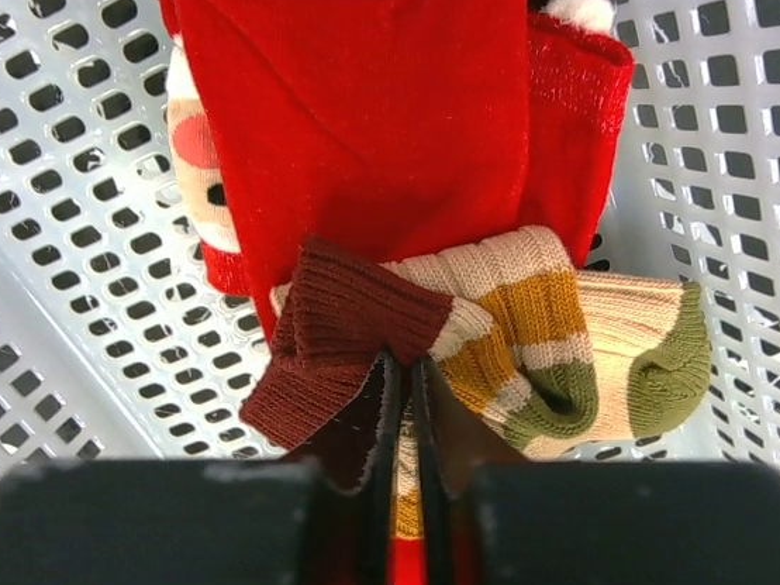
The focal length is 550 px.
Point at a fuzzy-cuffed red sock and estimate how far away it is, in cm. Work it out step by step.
Pixel: (361, 78)
Opposite edges: (216, 140), (525, 52)
Span in the image = √((525 − 216)² + (140 − 52)²) = 321 px
Real span ≈ 7.4 cm
Distance from the camera = focal length × real span / span in the image = 550 × 7.4 / 321 = 12.7 cm
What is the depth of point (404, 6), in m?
0.110
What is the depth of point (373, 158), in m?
0.127
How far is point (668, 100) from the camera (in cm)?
13.2
